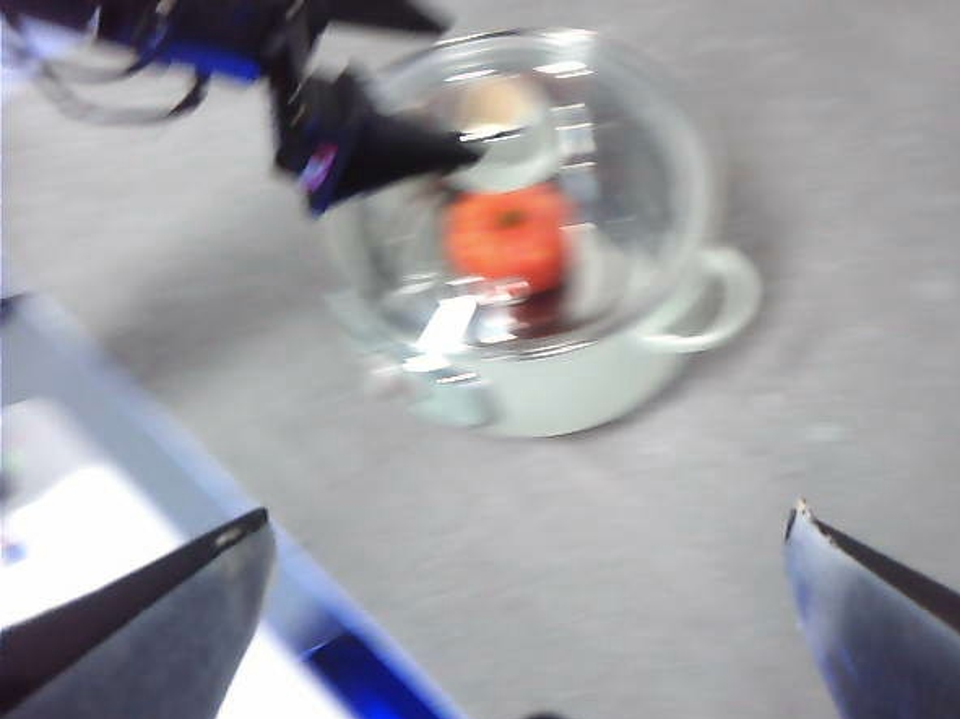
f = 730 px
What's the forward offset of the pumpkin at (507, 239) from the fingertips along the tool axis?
34.5 centimeters
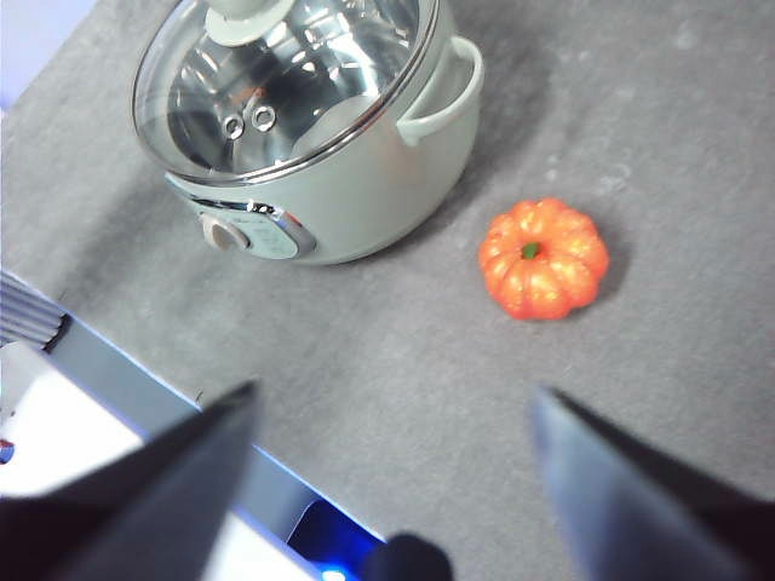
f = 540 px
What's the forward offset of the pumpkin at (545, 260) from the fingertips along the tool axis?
21.2 centimeters
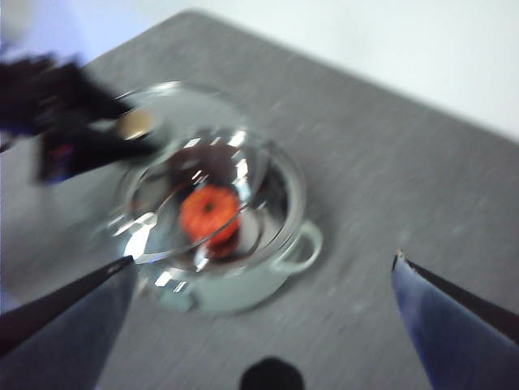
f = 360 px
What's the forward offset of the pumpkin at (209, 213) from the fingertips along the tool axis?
32.0 centimeters
